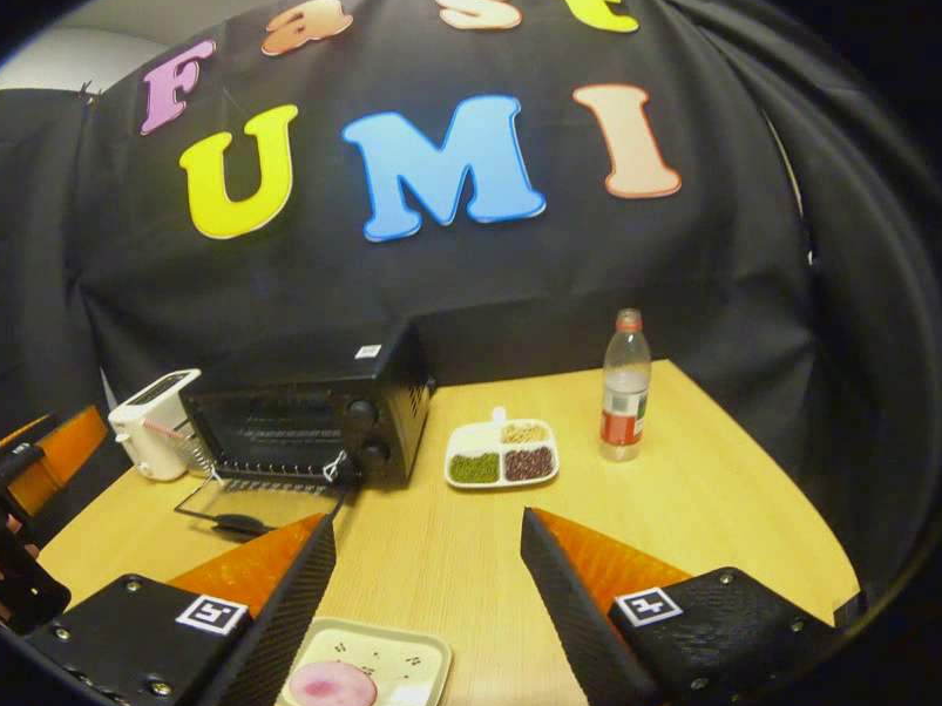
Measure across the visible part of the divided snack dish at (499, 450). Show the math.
True size ≈ 15.9 cm
Edge pixels: (446, 451), (555, 443)
Apparent size = √((555 - 446)² + (451 - 443)²) = 109 px
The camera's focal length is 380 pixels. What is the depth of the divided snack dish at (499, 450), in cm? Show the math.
Distance = focal length · true size / apparent size = 380 · 15.9 / 109 = 55.4 cm
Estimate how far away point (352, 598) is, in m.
0.306
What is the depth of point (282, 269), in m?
0.704
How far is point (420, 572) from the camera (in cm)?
33.4
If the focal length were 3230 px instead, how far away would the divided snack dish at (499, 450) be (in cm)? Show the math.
Distance = focal length · true size / apparent size = 3230 · 15.9 / 109 = 471.2 cm
